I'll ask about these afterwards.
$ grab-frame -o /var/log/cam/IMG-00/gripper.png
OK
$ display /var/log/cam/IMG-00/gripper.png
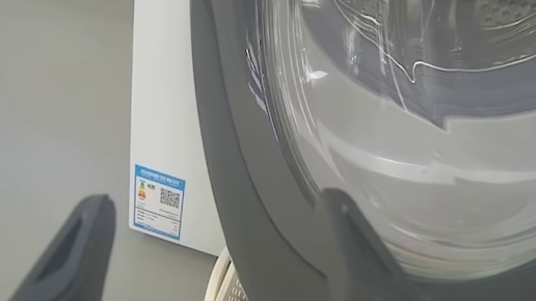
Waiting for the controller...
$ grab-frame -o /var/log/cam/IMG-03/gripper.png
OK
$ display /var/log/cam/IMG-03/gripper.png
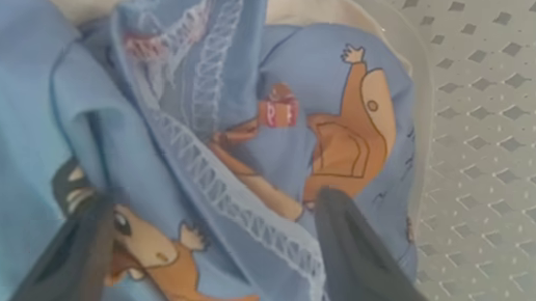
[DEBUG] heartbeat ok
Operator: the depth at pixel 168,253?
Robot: 98 millimetres.
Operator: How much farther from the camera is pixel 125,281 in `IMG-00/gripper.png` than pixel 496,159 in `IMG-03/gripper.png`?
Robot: 440 millimetres.
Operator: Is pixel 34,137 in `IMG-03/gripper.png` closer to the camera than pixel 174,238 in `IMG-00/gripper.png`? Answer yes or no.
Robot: Yes.
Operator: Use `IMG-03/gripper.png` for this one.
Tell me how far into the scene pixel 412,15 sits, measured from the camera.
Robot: 182 millimetres.
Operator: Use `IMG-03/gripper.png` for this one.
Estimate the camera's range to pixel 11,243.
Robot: 91 millimetres.
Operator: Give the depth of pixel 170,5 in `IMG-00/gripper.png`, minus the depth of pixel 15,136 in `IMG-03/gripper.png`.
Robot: 383 millimetres.
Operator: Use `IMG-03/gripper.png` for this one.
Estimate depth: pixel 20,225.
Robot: 92 millimetres.
